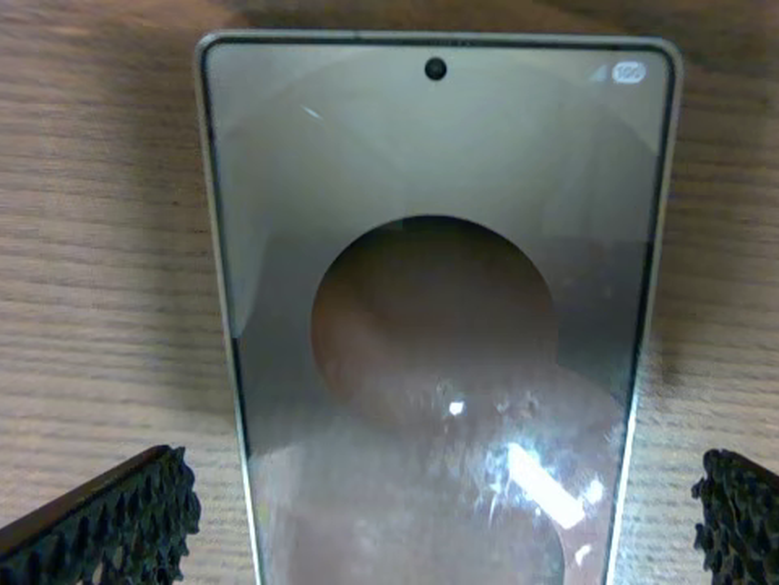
Q1. How far in the gripper's pointing direction does the phone seen at (438, 164) lie beyond the fingertips (mm)? Use a full sentence.
A1. In the pointing direction, the distance still to close between the jaws and the phone seen at (438, 164) is 16 mm.

Q2. Before approaching the phone seen at (438, 164), how far must I move horizontally and vertically to be lined up (mm)? Use a full sentence.
A2. Lining up the fingers on the phone seen at (438, 164) means moving them 2 mm left and 53 mm up.

